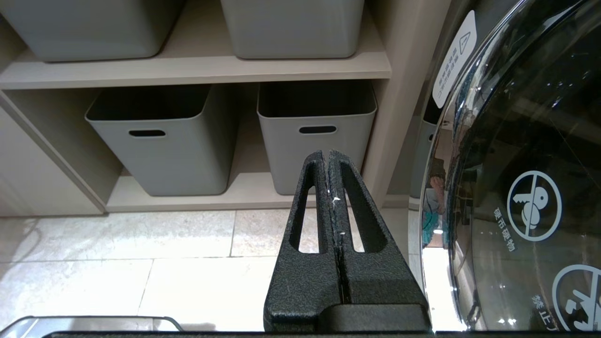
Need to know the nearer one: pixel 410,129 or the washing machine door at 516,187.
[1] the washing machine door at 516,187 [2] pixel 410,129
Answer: [1] the washing machine door at 516,187
